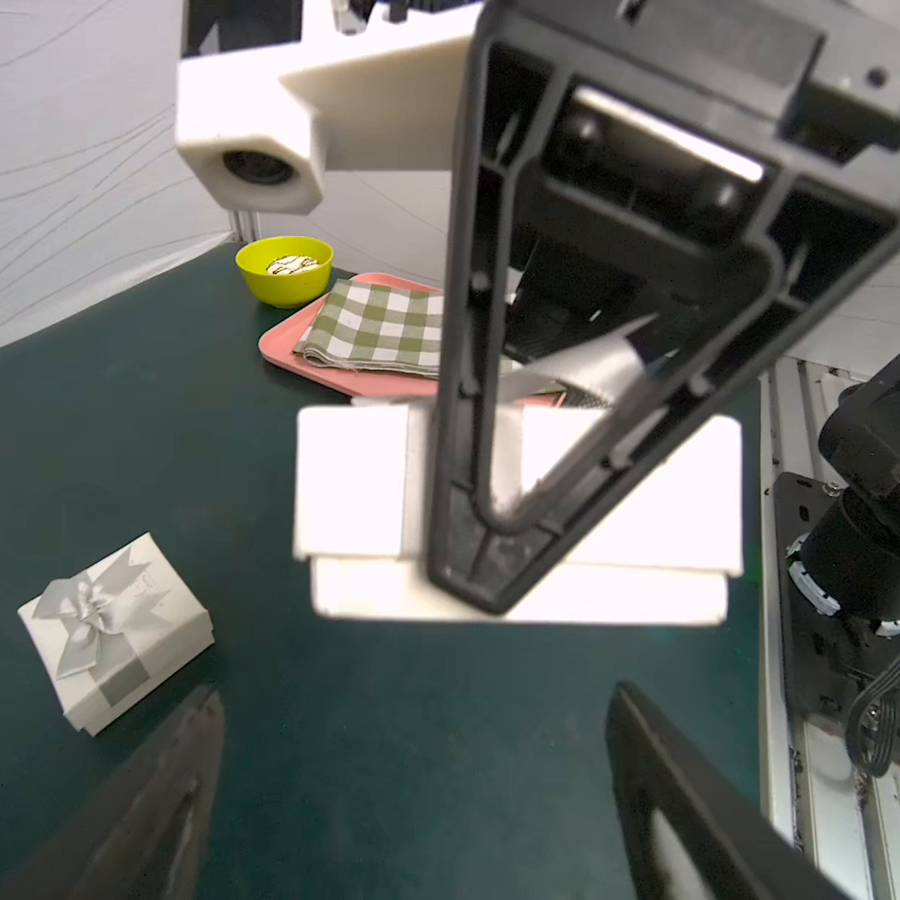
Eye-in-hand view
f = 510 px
Right now, the white lift-off lid jewelry box at column 520, row 506 is 4 centimetres from the gripper tips.
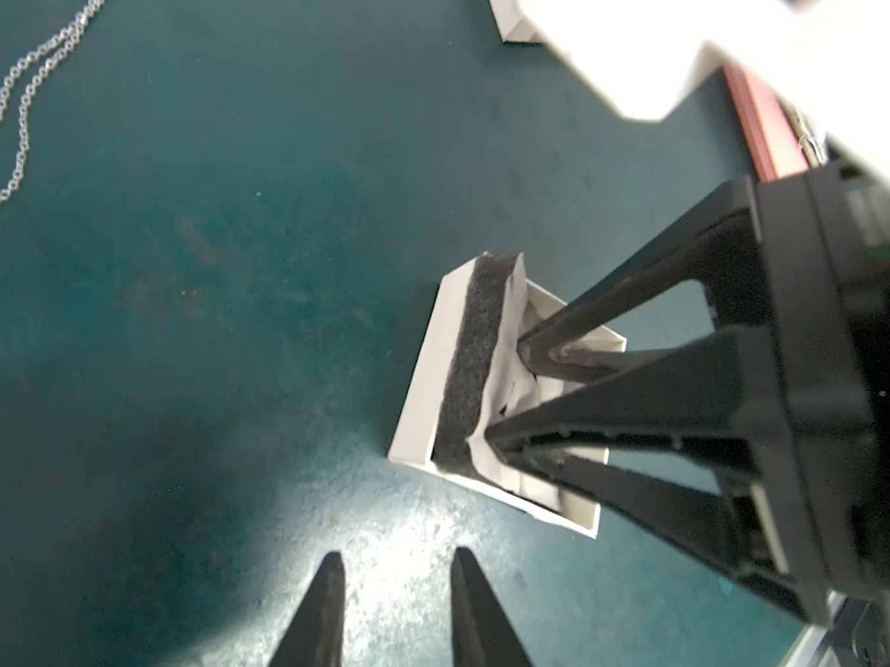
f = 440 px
Right now, the dark grey foam strip at column 469, row 362 is 7 centimetres from the gripper tips.
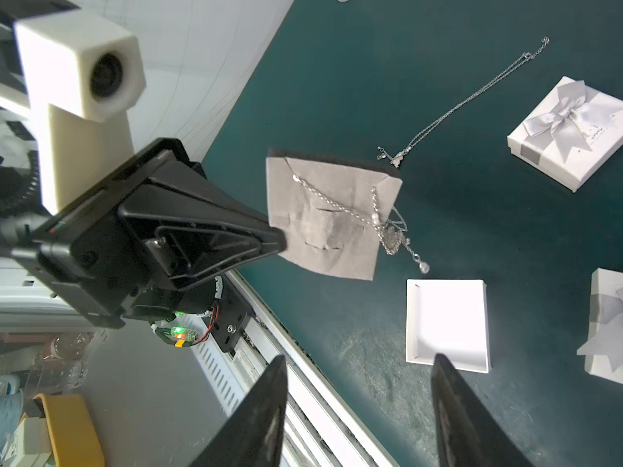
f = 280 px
Right now, the bowed lid is 28 centimetres from the gripper tips.
